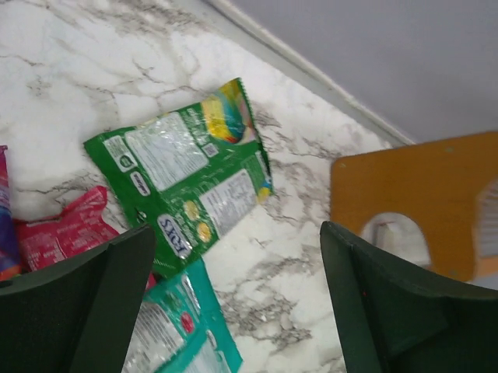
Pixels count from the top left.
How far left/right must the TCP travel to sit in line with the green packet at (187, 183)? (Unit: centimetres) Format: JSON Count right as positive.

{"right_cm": -5.0}

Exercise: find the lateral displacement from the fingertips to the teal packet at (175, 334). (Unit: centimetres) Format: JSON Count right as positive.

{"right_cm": -5.7}

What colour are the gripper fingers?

Black

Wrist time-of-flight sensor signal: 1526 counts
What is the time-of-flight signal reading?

1526 counts

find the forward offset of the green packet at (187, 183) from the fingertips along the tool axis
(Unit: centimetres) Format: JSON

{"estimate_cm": 10.0}

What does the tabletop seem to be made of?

It seems to be made of marble or a marble-look material.

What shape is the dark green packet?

Rectangular

